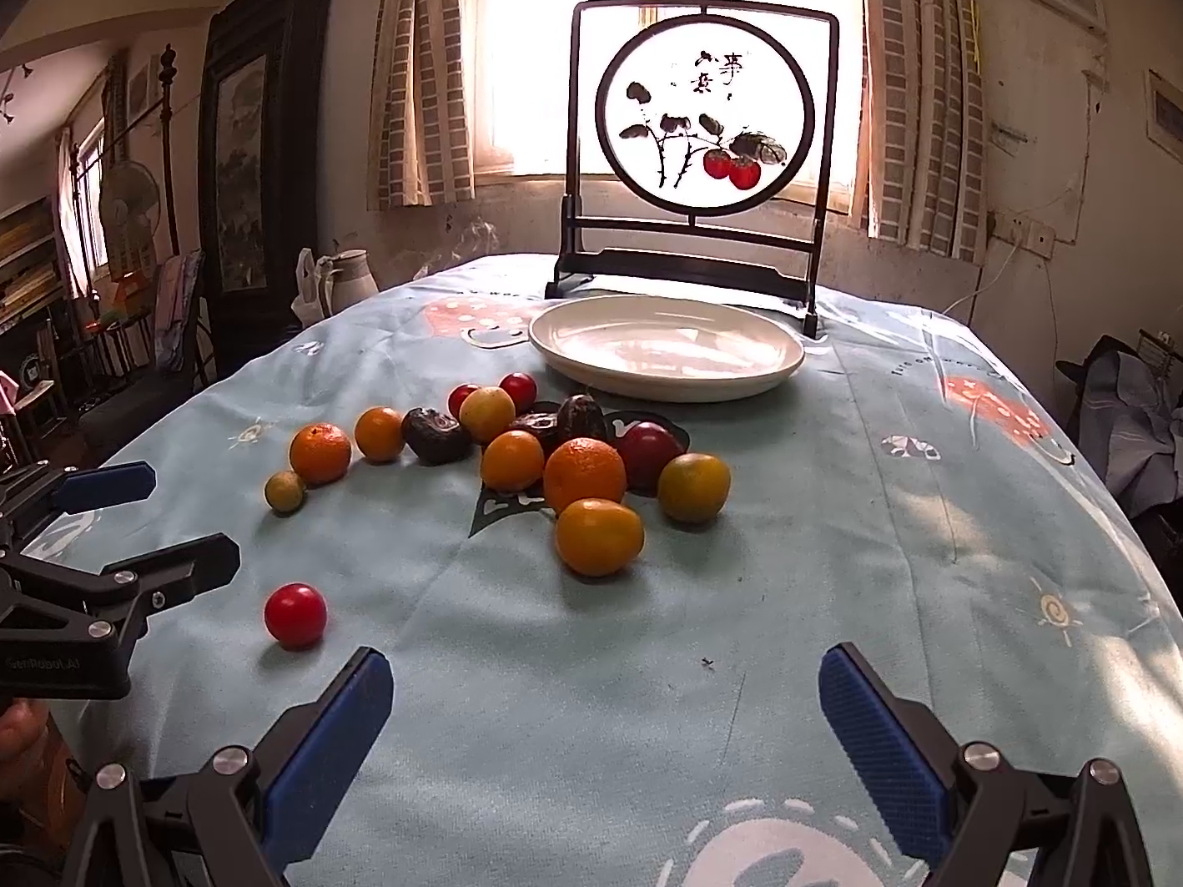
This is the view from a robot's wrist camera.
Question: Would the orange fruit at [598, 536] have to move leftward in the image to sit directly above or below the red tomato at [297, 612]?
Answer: Yes

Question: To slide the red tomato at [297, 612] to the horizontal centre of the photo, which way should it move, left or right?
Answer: Right

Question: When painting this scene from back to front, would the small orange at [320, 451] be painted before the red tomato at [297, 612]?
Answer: Yes

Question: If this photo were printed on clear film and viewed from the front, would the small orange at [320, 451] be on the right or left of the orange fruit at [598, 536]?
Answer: Left

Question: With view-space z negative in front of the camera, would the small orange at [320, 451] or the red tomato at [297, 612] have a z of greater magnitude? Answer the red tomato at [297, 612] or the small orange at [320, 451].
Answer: The small orange

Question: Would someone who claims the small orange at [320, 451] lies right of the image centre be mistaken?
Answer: Yes

